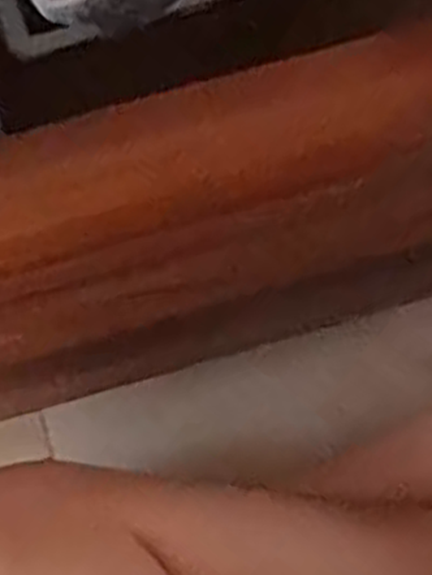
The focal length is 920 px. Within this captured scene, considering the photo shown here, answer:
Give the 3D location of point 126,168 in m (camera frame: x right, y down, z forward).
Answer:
(-0.035, -0.046, 0.373)

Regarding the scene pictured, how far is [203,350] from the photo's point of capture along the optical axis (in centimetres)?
58.3

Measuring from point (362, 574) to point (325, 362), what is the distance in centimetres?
17.4

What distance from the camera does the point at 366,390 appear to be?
2.069 feet

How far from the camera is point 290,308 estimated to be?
0.577m

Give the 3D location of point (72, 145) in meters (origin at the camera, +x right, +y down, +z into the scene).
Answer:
(-0.055, -0.053, 0.363)

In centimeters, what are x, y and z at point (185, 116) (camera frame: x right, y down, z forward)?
(-1.2, -6.5, 37.3)

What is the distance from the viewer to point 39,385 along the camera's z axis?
55.4 centimetres

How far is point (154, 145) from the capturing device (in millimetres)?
373

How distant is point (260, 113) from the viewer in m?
0.383

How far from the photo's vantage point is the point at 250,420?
63.7 centimetres

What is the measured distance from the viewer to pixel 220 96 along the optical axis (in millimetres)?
376

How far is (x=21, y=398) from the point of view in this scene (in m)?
0.560
